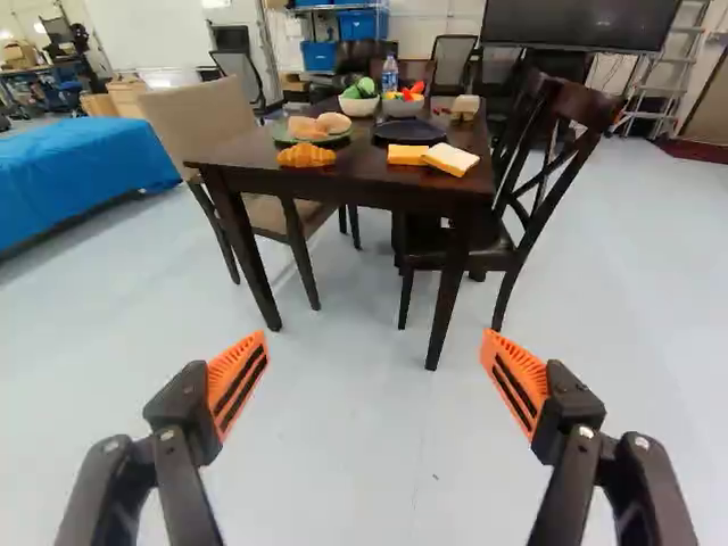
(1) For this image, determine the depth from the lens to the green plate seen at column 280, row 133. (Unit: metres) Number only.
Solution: 0.837
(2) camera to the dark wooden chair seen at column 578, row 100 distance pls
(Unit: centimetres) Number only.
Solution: 72.1
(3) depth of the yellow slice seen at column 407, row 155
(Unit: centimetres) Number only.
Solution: 67.7
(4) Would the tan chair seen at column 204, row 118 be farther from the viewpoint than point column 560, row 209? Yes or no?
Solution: no
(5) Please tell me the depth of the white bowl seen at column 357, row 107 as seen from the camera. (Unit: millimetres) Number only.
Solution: 1036
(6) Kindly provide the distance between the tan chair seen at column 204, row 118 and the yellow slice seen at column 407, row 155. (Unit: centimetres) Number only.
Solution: 86.9
